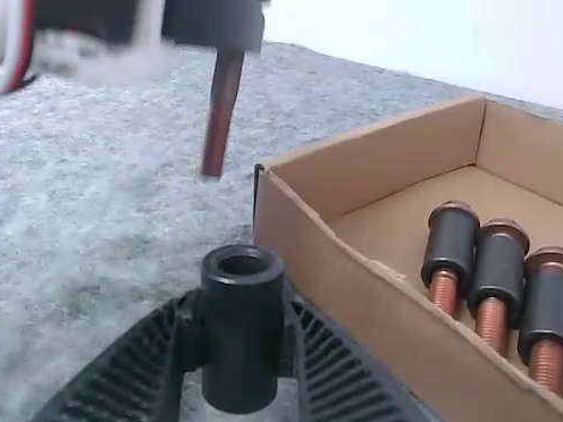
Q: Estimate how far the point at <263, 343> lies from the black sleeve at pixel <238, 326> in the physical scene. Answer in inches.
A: around 0.3 in
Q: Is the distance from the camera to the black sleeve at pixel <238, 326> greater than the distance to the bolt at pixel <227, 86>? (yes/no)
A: no
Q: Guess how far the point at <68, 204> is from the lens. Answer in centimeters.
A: around 24.1 cm
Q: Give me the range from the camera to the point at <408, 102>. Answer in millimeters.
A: around 379 mm
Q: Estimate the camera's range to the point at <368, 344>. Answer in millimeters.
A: around 171 mm
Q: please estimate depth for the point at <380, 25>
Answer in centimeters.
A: around 43.9 cm
